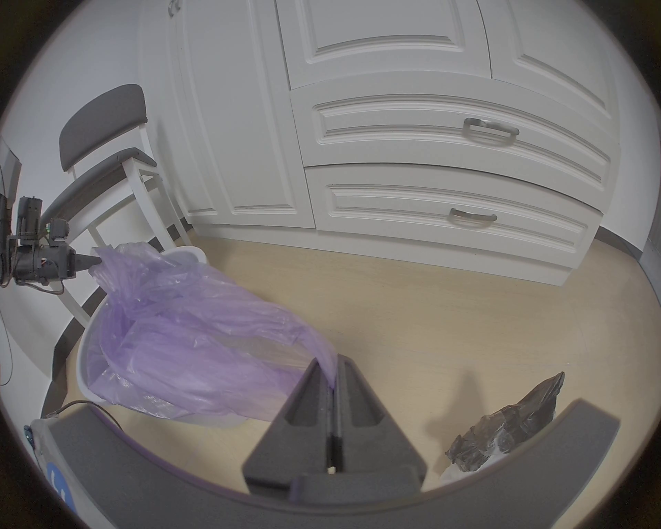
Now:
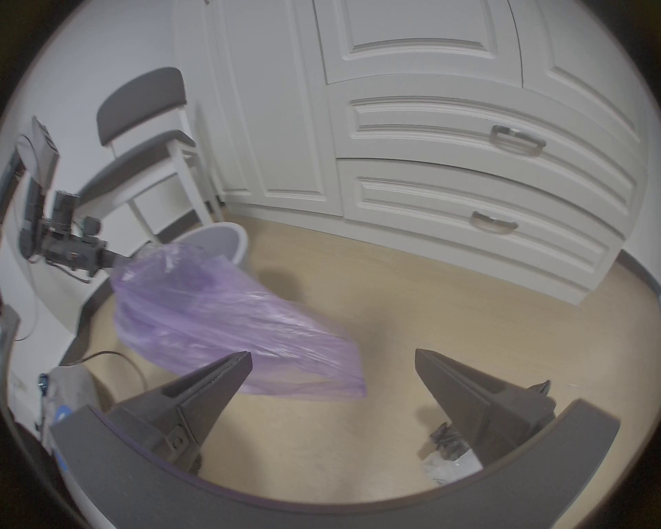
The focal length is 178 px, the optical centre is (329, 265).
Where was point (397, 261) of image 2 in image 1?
[377, 269]
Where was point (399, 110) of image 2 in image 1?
[366, 111]
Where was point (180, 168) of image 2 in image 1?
[137, 190]
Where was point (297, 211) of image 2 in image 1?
[267, 227]
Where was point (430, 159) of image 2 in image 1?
[401, 160]
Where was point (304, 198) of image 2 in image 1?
[273, 212]
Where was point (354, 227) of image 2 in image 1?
[328, 238]
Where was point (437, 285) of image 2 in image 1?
[422, 288]
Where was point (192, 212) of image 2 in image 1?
[154, 238]
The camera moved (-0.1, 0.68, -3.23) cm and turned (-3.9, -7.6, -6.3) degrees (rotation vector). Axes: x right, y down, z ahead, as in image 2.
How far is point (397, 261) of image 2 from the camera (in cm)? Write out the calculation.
In image 1: (377, 269)
Lens distortion: small
Corrected for the turn = (377, 269) rotated by (3.9, 7.6, 6.3) degrees = (403, 264)
Disparity in x = 403 − 397 = 6 px, too small to triangulate
Depth ≈ 49.0 cm
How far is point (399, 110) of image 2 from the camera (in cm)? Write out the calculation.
In image 1: (366, 111)
Lens distortion: too large to triangulate
Depth ≈ 27.1 cm
